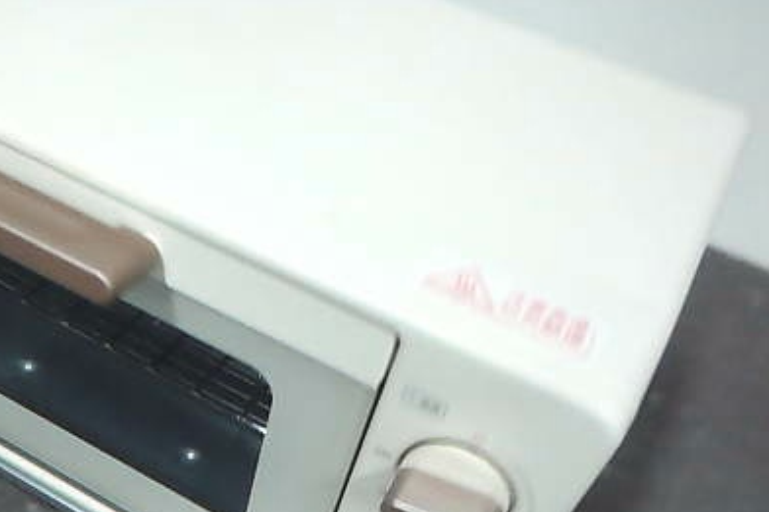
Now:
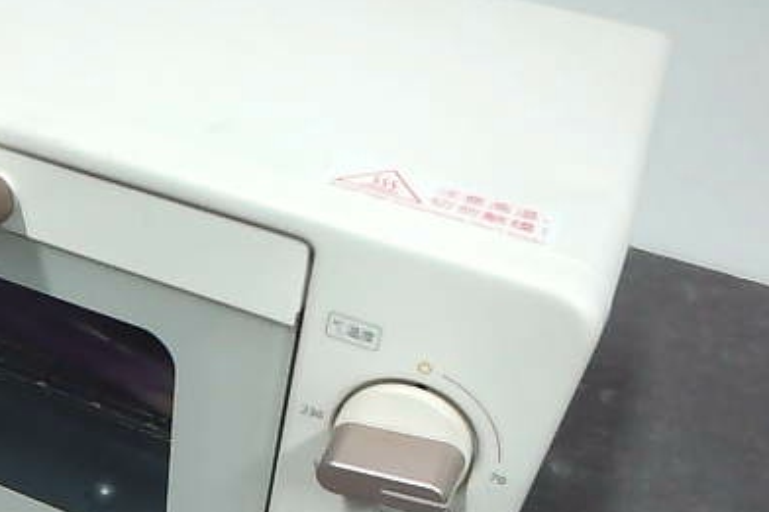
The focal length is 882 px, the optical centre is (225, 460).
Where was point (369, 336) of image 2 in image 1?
[437, 407]
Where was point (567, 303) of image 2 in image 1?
[599, 413]
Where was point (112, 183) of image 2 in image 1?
[241, 259]
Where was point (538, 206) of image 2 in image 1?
[589, 314]
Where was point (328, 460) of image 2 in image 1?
[391, 498]
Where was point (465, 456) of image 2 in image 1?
[503, 508]
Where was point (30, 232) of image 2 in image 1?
[168, 281]
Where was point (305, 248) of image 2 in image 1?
[392, 336]
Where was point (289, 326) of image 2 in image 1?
[371, 388]
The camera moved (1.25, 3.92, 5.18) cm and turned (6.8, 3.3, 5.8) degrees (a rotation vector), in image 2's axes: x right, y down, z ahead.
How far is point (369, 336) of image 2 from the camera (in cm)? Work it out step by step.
Same point in image 1: (437, 407)
Lens distortion: small
With the camera's turn undone = (437, 407) rotated by (-6.8, -3.3, -5.8) degrees = (383, 493)
Shift in y = 493 - 336 = 157 px
Pixels from centre = 493 - 460 = 33 px
Depth = (focal length · move down - pixels from centre · move ahead) / shift = (882 · 3.92 - 33 · 5.18) / 157 = (3457.44 - 170.94) / 157 = 3286.5 / 157 = 20.9 cm
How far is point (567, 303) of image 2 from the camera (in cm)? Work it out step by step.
Same point in image 1: (599, 413)
Lens distortion: small
With the camera's turn undone = (599, 413) rotated by (-6.8, -3.3, -5.8) degrees = (539, 483)
Shift in y = 483 - 303 = 180 px
Pixels from centre = 483 - 460 = 23 px
Depth = (focal length · move down - pixels from centre · move ahead) / shift = (882 · 3.92 - 23 · 5.18) / 180 = (3457.44 - 119.14) / 180 = 3338.3 / 180 = 18.5 cm
